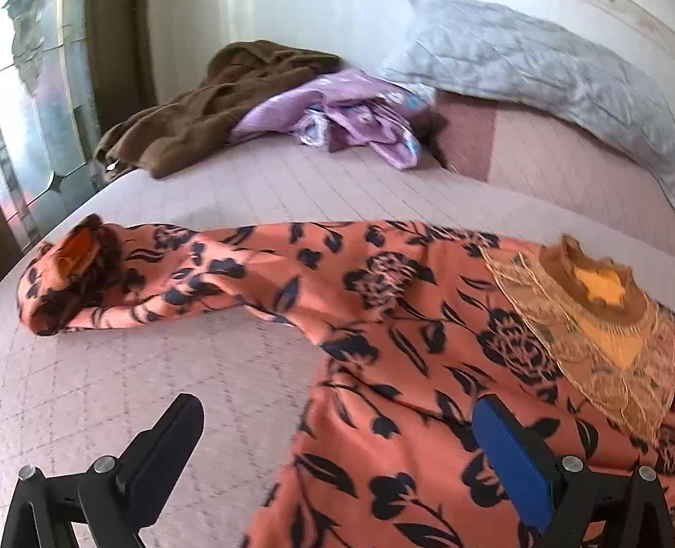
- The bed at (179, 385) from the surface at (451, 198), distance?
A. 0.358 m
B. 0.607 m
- A. 0.358 m
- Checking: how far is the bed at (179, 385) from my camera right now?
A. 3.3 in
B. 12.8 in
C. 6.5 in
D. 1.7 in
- C. 6.5 in
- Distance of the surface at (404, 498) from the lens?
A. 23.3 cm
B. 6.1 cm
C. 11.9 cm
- C. 11.9 cm
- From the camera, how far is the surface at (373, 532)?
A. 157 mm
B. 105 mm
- B. 105 mm
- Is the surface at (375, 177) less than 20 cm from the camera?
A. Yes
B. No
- B. No
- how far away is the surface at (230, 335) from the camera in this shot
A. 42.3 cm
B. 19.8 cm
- B. 19.8 cm
